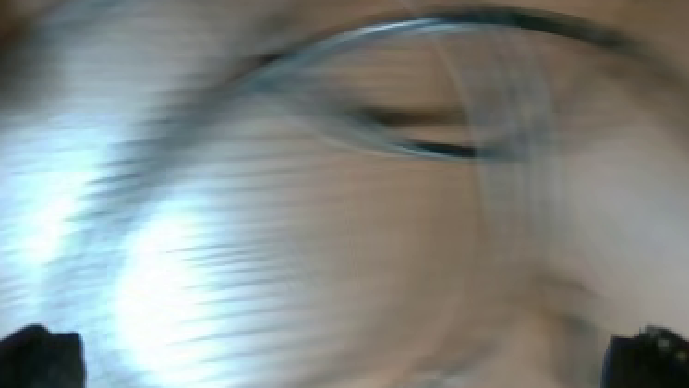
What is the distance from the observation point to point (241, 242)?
161 mm

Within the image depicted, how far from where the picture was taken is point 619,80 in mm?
193

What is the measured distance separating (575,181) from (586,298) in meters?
0.066

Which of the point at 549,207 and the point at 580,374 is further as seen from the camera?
the point at 580,374

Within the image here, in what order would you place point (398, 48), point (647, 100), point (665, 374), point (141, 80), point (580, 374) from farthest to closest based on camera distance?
point (580, 374) → point (647, 100) → point (398, 48) → point (141, 80) → point (665, 374)

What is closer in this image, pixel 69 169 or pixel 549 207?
pixel 69 169

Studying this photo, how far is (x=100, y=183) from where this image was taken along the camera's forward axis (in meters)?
0.137

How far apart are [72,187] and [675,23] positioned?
18.6 cm

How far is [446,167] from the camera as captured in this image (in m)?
0.180

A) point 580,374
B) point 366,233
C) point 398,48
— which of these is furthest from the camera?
point 580,374

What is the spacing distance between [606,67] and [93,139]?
0.152 meters

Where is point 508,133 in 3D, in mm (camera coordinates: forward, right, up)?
(184, 51, 19)

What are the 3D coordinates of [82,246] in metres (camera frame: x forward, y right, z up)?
(0.142, -0.062, -0.012)

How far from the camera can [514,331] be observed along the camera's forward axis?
239mm

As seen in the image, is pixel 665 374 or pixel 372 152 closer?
pixel 665 374

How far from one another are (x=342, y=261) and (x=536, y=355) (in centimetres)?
12.0

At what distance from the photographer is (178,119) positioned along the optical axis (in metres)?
0.137

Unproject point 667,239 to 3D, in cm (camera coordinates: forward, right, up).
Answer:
(25.6, 13.8, -1.9)

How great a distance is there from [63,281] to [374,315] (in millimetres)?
95

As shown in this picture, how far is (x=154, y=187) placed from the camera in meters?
0.143

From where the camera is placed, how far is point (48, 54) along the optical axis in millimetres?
118

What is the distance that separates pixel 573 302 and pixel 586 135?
0.080 metres

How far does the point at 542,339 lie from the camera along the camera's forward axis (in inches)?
9.89
